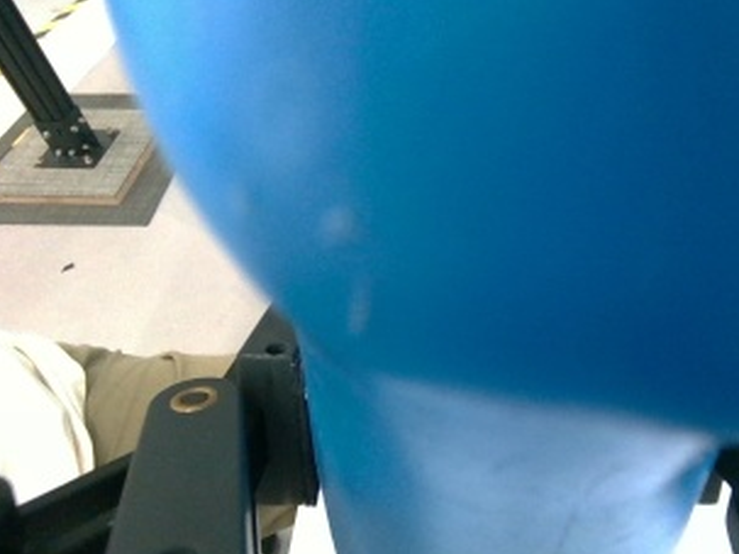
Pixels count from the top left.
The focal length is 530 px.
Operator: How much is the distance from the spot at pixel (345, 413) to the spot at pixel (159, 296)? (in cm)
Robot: 135.3
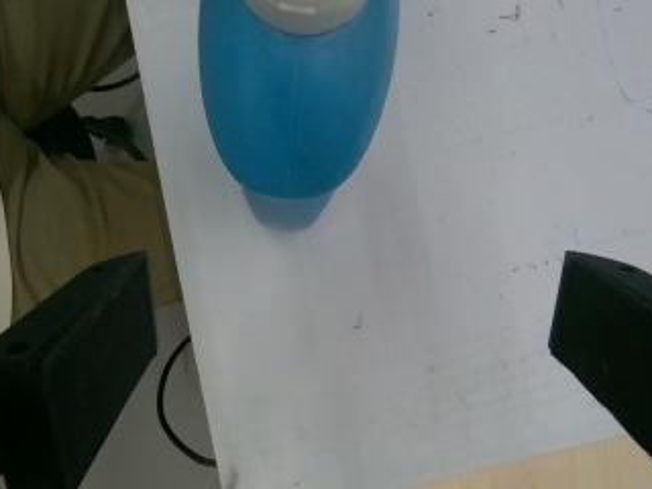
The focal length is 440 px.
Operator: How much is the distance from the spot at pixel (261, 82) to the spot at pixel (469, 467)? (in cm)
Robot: 26.8
